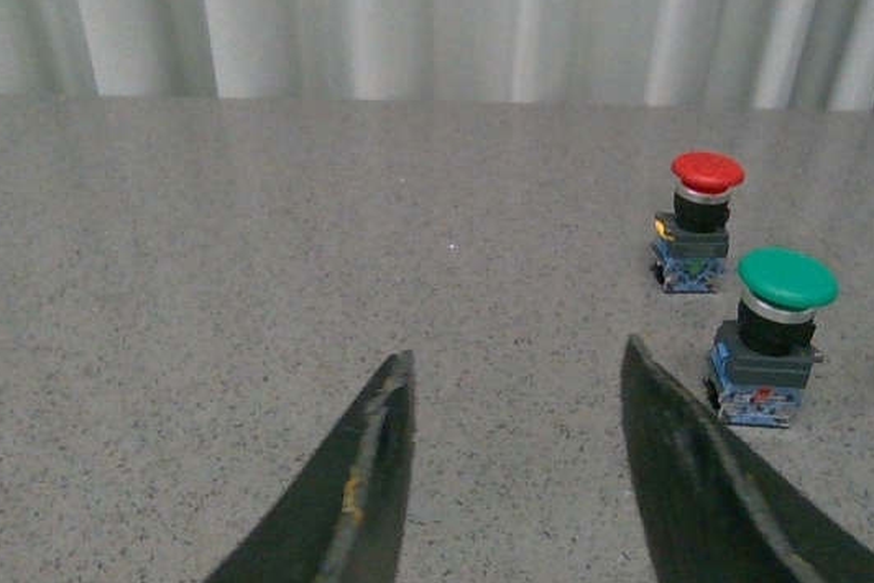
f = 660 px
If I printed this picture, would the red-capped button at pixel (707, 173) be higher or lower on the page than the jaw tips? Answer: higher
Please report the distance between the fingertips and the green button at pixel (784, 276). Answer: approximately 20.7 centimetres
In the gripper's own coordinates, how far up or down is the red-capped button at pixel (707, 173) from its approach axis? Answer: down: 8.0 centimetres
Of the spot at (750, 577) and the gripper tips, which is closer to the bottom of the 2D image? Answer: the spot at (750, 577)
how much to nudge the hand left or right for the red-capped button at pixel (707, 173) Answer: right: 13.1 centimetres
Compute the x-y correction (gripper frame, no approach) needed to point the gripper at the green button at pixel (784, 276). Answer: right: 12.8 centimetres, down: 8.0 centimetres
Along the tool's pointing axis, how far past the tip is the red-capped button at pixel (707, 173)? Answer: approximately 24.0 centimetres
